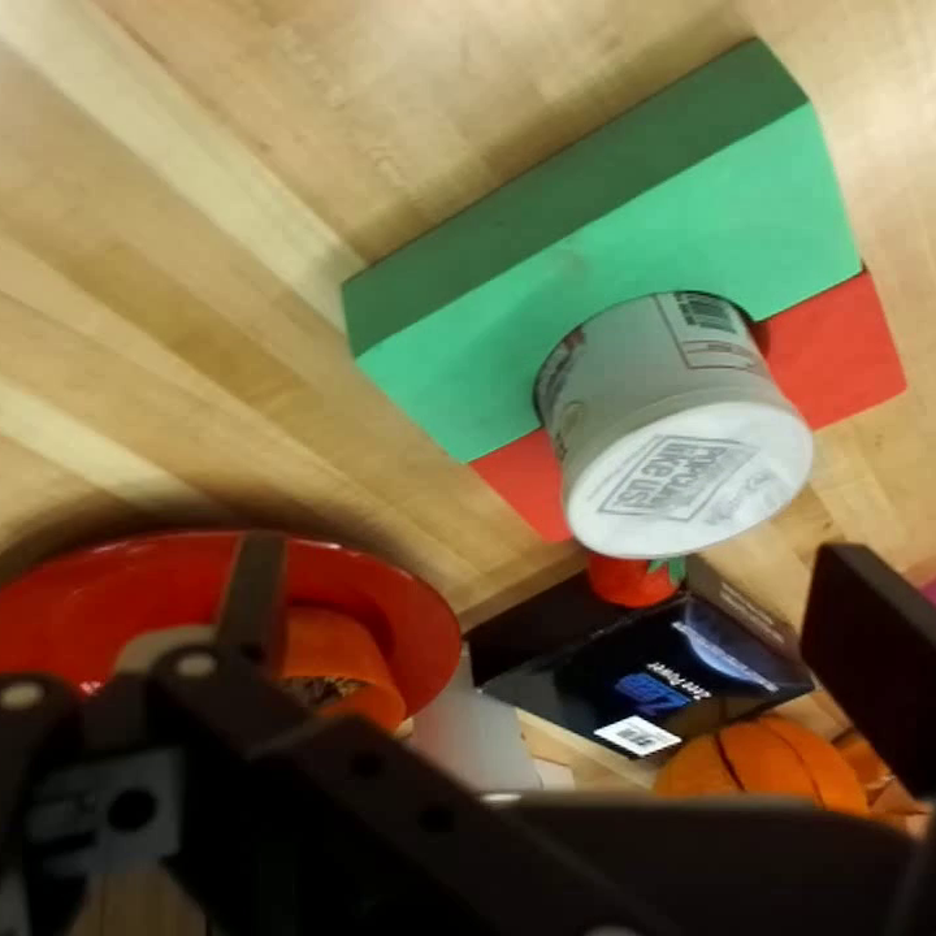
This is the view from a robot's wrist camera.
Input: open gripper how much for the tub?
Output: 7.2 cm
Input: Can you tell how far the tub is from the camera?
Output: 30.4 cm
